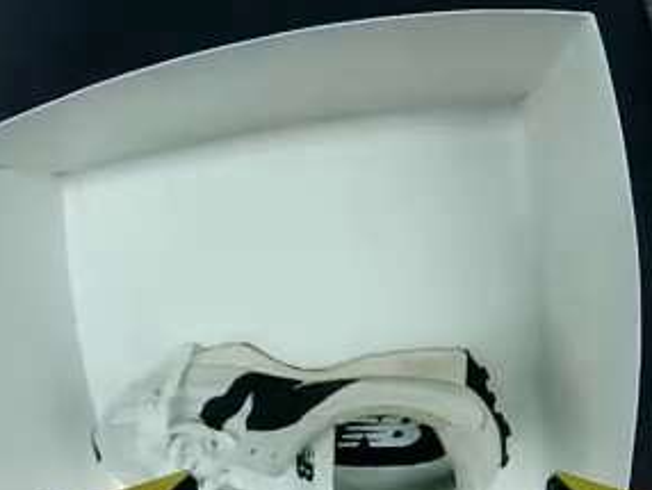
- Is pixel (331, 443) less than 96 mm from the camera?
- Nope
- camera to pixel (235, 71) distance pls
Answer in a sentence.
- From the lens, pixel (235, 71) is about 218 mm away.
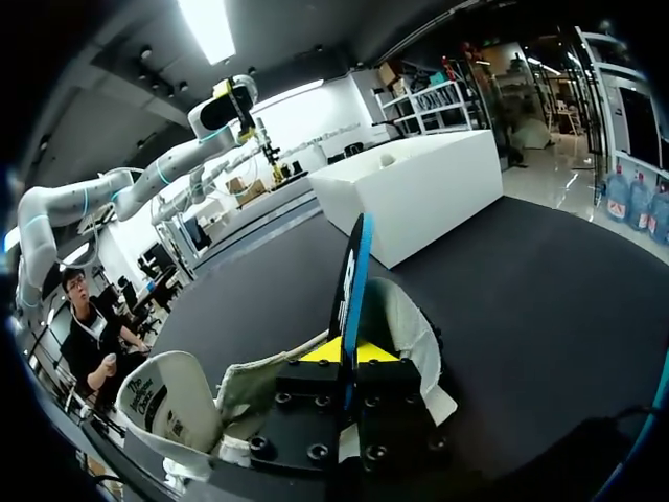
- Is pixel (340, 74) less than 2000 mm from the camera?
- Nope
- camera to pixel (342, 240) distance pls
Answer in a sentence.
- From the lens, pixel (342, 240) is about 478 mm away.
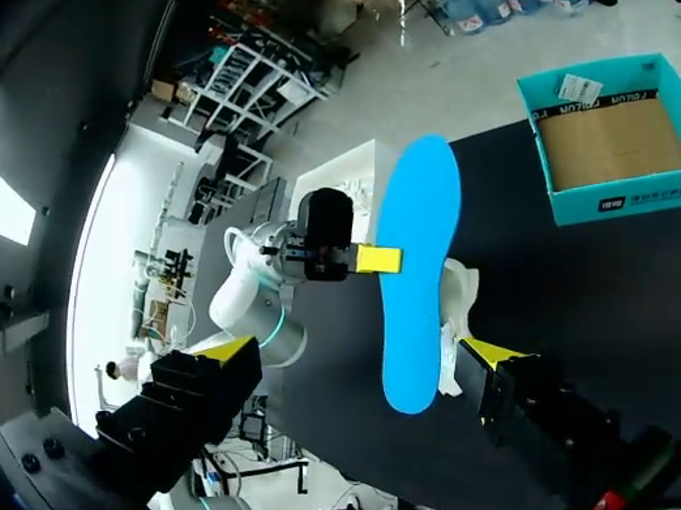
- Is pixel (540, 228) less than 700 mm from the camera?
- Yep
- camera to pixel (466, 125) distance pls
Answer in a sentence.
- From the lens, pixel (466, 125) is about 1523 mm away.
